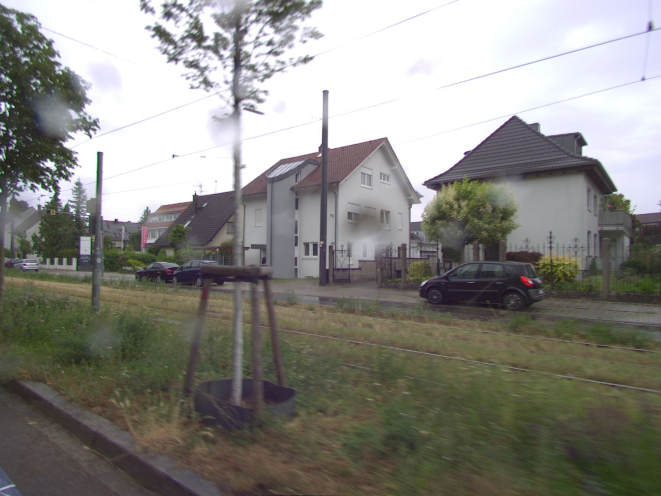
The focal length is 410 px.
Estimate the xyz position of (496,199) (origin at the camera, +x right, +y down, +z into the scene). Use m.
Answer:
(7.90, -2.22, 20.33)

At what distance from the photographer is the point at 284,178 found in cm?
3163

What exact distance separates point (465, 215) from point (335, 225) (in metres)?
11.4

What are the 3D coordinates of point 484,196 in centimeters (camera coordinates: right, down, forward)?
(736, -241, 2042)

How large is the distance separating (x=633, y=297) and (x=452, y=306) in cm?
644

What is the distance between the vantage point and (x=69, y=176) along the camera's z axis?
9.63m

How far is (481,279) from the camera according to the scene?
14.7 m

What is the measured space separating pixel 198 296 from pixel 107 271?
106 ft

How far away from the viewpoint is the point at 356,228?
3188cm

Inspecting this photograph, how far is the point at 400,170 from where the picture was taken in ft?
119

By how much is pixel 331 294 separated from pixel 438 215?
6965 mm

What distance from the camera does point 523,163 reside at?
25721mm

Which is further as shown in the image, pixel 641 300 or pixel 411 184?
pixel 411 184

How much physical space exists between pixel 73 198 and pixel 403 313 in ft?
182

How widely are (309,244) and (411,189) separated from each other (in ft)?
39.2

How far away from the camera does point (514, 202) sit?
841 inches

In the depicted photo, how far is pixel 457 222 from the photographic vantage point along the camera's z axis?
2326cm

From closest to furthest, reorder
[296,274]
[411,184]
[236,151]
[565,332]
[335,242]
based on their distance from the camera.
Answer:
[236,151] → [565,332] → [335,242] → [296,274] → [411,184]

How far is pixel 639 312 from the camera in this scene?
44.6ft

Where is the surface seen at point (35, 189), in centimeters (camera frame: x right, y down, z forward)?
(-692, -134, 918)

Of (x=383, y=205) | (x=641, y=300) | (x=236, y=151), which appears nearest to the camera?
(x=236, y=151)

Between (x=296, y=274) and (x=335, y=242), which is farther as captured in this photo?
(x=296, y=274)
